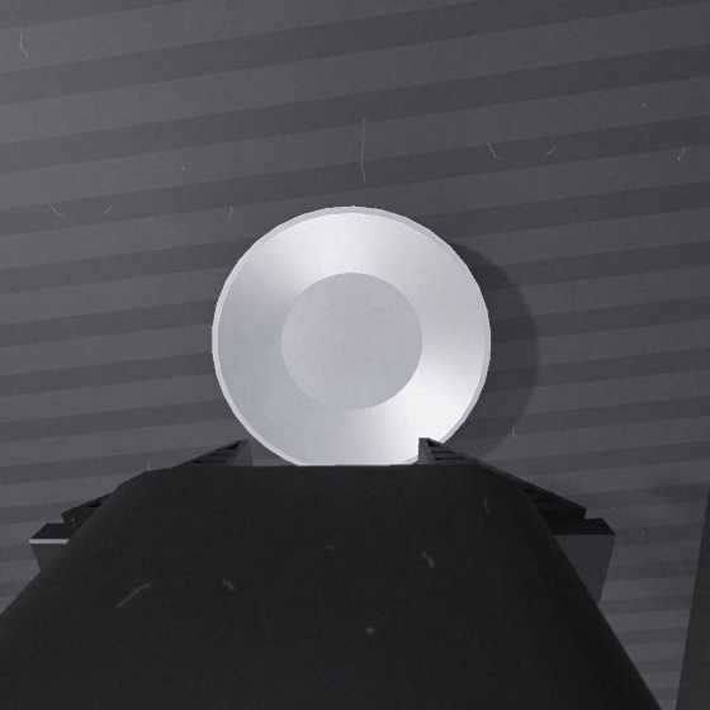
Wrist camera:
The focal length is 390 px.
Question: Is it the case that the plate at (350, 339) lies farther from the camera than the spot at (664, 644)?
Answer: no

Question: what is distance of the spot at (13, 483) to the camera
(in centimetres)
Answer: 25.7 centimetres

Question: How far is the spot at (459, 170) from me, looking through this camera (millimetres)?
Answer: 200 millimetres

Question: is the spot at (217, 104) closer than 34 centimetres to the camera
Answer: yes

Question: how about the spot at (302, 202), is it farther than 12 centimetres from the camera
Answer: yes

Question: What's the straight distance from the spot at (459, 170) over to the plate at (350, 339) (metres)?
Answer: 0.105 metres

